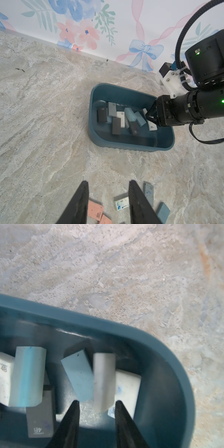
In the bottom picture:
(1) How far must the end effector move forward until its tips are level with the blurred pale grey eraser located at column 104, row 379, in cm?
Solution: 1.7 cm.
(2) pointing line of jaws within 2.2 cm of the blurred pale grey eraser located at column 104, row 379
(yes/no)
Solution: Yes.
